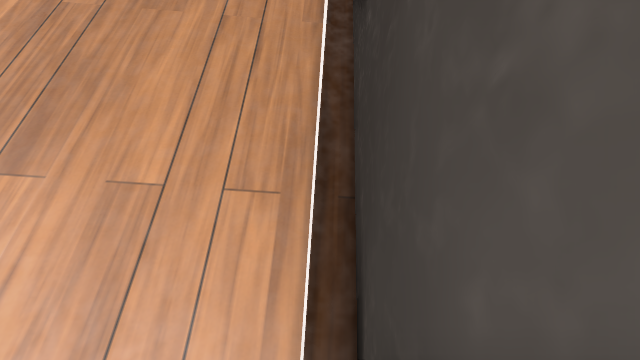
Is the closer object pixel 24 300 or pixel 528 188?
pixel 528 188

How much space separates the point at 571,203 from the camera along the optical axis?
0.370 ft

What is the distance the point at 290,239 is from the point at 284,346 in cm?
19.5

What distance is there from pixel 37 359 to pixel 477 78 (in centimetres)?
74.5

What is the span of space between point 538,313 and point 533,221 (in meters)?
0.04

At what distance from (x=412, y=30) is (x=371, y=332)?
1.314 feet

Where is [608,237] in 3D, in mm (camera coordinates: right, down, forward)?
(97, 19, 98)

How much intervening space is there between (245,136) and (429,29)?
0.54 metres

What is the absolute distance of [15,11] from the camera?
912 mm

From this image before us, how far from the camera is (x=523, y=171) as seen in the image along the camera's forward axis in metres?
0.14

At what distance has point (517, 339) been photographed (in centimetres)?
13.6

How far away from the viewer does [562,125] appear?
11.9 centimetres

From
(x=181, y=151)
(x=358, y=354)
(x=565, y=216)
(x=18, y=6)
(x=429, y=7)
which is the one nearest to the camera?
(x=565, y=216)

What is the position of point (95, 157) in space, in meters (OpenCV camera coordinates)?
(-0.522, -0.052, 0.681)

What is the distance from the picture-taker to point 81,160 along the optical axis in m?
0.68

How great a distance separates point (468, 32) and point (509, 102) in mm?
78

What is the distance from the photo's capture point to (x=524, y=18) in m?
0.15

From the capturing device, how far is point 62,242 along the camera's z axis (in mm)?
584

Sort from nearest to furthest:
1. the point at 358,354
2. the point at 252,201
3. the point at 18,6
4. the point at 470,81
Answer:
the point at 470,81 < the point at 358,354 < the point at 252,201 < the point at 18,6

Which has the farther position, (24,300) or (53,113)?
(53,113)

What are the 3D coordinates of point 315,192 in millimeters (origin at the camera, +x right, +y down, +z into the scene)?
(-10, 29, 669)

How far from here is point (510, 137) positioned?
0.15 m

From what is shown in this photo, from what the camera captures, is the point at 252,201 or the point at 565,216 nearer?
the point at 565,216
